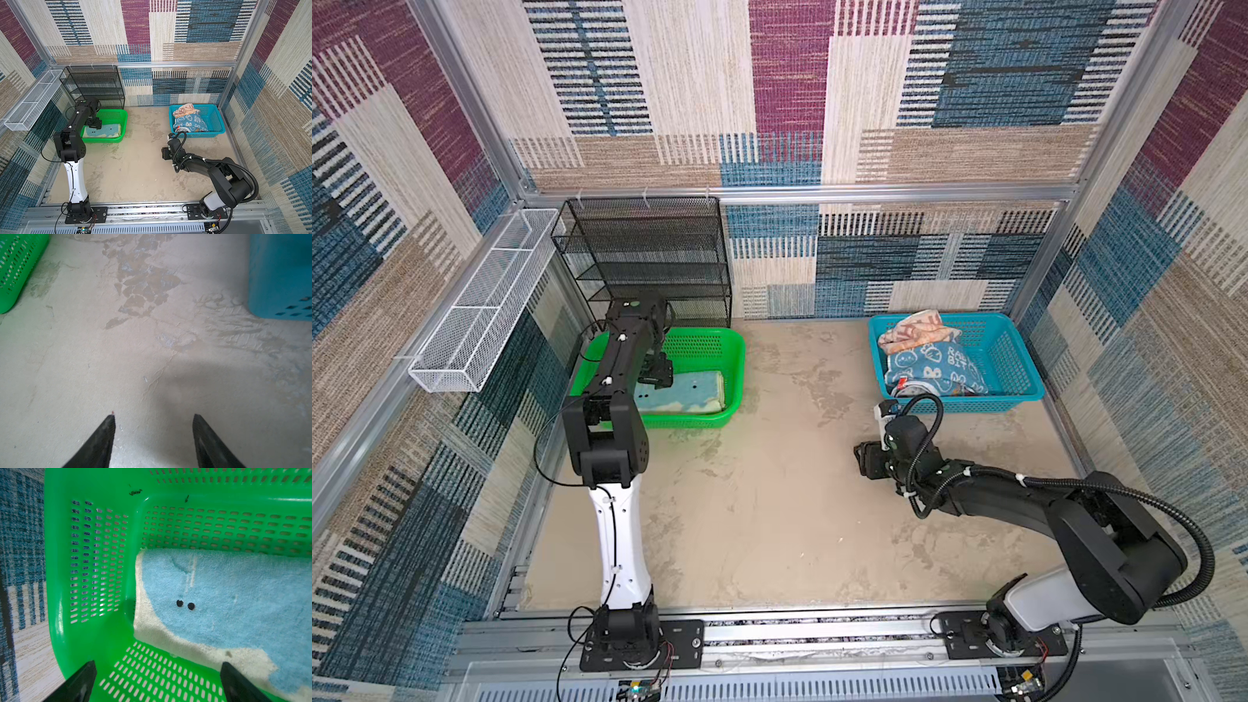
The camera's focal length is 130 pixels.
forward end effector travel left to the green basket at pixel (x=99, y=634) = 7 centimetres
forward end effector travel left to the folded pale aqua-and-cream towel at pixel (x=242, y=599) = 5 centimetres
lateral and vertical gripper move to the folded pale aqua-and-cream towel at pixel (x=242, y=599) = right 9 centimetres and up 1 centimetre
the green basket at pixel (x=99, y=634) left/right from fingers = left 8 centimetres
